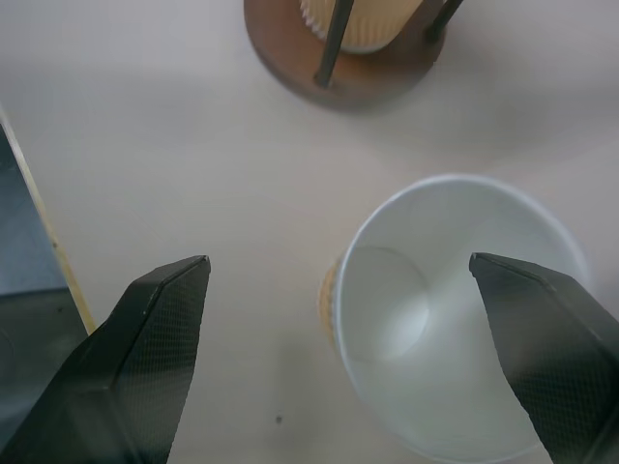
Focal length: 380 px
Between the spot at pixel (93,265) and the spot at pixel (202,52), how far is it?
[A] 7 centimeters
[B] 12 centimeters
[B] 12 centimeters
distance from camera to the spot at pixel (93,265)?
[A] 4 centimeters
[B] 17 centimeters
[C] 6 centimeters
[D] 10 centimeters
[B] 17 centimeters
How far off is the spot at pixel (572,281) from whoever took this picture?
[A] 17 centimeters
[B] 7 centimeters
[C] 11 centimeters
[B] 7 centimeters
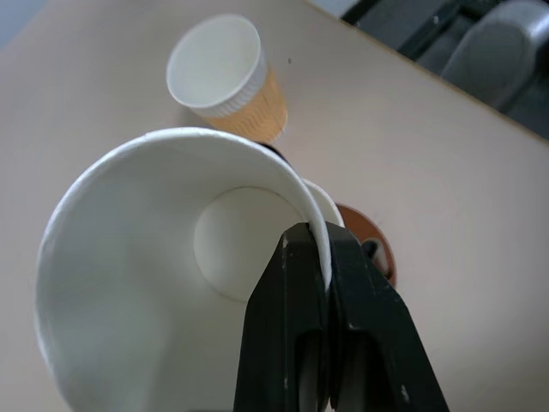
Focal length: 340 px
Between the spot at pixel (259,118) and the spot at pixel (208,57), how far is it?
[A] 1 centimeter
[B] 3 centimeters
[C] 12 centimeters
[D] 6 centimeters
[D] 6 centimeters
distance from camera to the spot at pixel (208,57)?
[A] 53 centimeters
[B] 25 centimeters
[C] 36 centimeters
[B] 25 centimeters
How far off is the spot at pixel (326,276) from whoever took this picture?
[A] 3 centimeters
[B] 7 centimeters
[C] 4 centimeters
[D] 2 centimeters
[B] 7 centimeters
